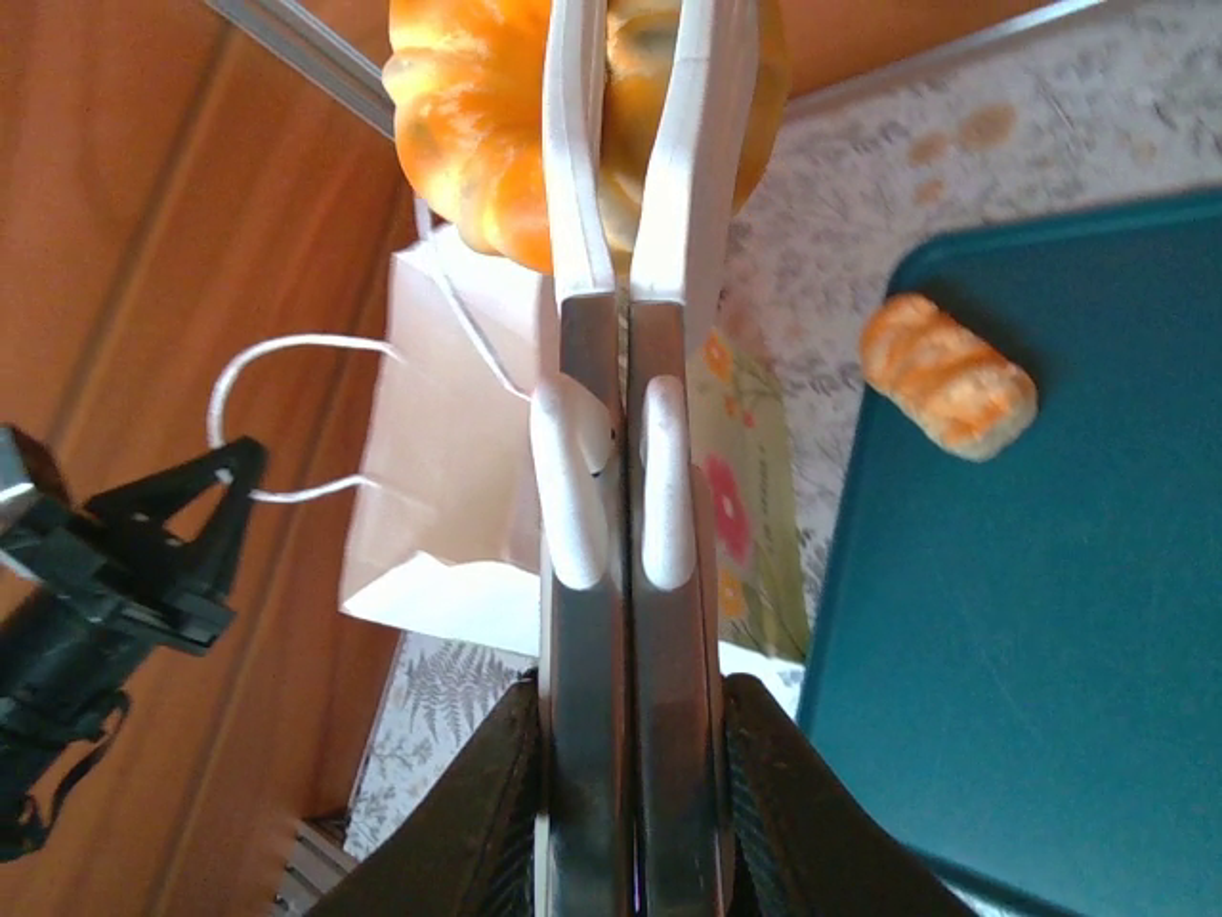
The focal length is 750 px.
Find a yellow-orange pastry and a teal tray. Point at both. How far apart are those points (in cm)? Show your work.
Yellow-orange pastry: pixel (948, 381), depth: about 41.2 cm
Teal tray: pixel (1012, 692), depth: about 37.9 cm
Gap in the image plane: about 16.5 cm
Depth gap = 41.2 - 37.9 = 3.3 cm
Distance = sqrt(gap in the image plane^2 + depth gap^2) = sqrt(16.5^2 + 3.3^2) = 16.8 cm
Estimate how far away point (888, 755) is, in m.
0.410
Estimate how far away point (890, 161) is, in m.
0.553
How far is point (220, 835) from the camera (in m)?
0.696
